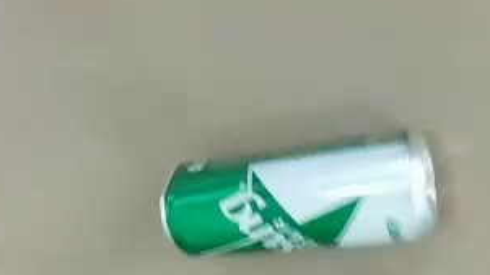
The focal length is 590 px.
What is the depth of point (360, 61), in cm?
26.3
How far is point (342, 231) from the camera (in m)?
0.242
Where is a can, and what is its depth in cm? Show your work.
Location: (362, 192)
Opposite edges: (292, 155), (304, 245)
Size in pixels = √((304 − 292)² + (245 − 155)²) = 91 px
Physical size ≈ 3.9 cm
Distance from the camera = focal length × physical size / size in pixels = 590 × 3.9 / 91 = 25.3 cm
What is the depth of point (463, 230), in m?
0.250
